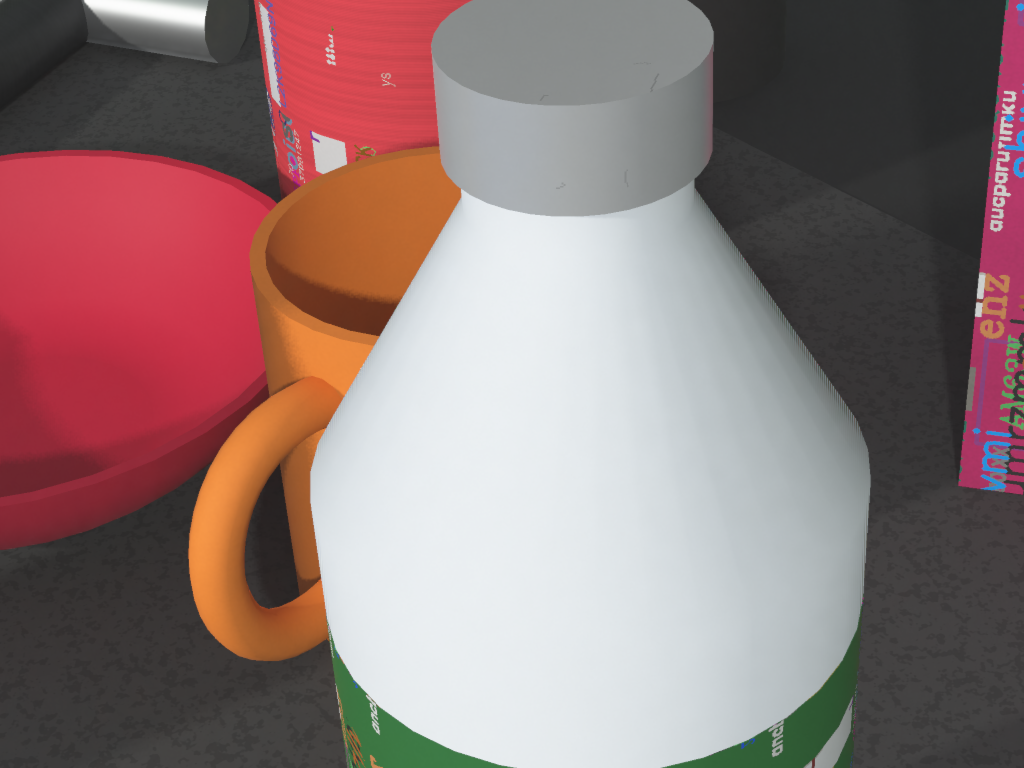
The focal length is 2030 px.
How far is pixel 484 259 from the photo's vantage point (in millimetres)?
222

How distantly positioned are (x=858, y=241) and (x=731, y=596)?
12.54 inches

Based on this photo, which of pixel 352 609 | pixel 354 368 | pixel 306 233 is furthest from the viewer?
pixel 306 233

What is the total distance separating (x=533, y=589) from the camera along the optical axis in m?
0.222

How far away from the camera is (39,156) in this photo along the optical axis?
0.512 metres

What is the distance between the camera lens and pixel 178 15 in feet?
2.024

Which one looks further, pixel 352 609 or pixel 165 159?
pixel 165 159

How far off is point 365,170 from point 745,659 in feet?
0.674

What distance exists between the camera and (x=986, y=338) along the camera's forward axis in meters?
0.422

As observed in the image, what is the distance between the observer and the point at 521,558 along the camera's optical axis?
0.222 m

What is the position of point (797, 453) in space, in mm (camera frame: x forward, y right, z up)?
(231, 32, -8)

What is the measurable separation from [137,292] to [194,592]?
6.26 inches

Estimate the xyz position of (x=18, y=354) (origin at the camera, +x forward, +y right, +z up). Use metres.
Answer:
(0.501, -0.121, 0.007)

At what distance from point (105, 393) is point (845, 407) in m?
0.273

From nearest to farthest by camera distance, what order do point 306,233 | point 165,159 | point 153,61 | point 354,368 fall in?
point 354,368, point 306,233, point 165,159, point 153,61

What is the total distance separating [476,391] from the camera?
0.730ft

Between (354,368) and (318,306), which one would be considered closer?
(354,368)

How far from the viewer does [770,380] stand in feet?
0.752

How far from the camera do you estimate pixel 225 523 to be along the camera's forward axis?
1.168 feet

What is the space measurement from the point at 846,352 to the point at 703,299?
0.899ft

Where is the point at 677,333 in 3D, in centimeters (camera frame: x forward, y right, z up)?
(22.1, 1.8, 0.5)

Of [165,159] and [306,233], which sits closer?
[306,233]
